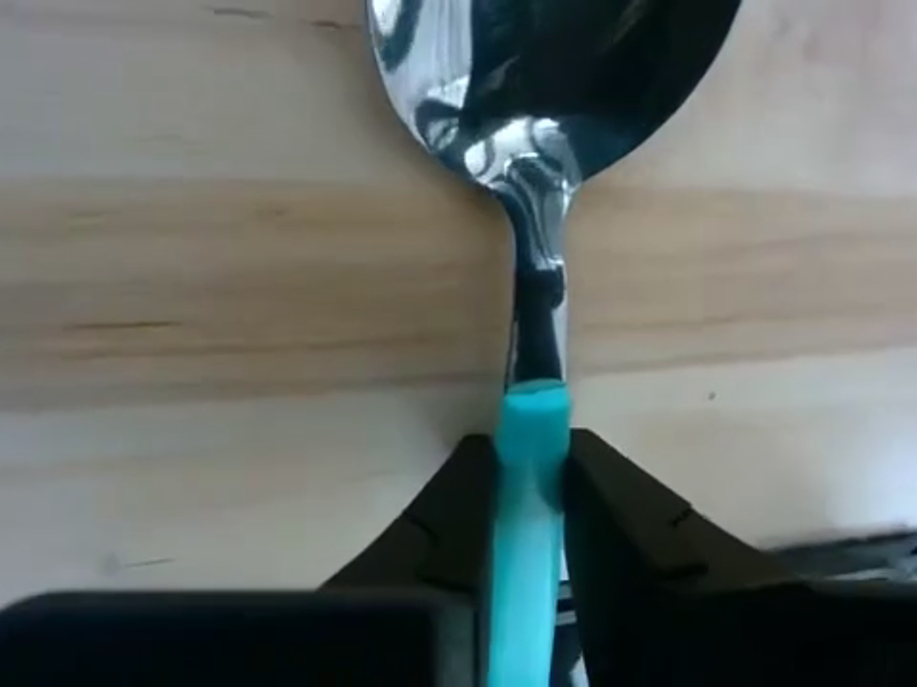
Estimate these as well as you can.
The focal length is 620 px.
**Question:** For pointing straight at the spoon, is the needed shift up or down in the camera frame? Return JSON.
**Answer:** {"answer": "up"}

